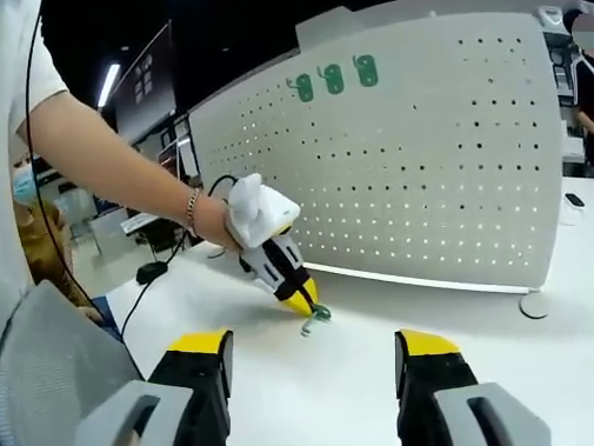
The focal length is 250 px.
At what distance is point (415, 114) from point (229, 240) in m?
0.283

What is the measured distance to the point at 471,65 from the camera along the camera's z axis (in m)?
0.190

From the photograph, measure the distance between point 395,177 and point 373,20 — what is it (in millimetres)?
2951

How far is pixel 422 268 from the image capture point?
33.3 cm

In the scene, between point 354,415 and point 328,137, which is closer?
point 354,415

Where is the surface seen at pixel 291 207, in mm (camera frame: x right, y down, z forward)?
(-7, -18, 291)

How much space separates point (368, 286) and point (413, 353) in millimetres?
310

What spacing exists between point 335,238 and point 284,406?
27.7cm

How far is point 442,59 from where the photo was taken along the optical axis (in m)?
0.208

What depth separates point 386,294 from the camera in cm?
34.5

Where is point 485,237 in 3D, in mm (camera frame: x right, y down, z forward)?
(244, 20, 256)

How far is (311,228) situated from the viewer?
439mm

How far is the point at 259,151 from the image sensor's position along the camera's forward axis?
1.473 feet

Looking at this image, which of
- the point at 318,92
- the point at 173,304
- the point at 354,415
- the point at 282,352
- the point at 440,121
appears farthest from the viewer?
the point at 173,304

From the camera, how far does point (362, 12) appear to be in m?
2.073

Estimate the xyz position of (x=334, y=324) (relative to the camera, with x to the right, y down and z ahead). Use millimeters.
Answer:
(49, 137, 314)

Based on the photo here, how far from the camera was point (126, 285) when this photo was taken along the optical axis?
54.4 cm

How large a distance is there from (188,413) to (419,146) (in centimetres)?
32.5

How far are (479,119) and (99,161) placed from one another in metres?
0.443

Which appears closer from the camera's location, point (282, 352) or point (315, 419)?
point (315, 419)

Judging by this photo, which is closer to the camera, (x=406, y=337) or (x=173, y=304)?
(x=406, y=337)

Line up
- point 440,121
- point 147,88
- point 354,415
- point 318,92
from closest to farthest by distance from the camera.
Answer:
point 354,415
point 440,121
point 318,92
point 147,88

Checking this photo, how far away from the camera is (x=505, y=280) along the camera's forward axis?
25.2 cm
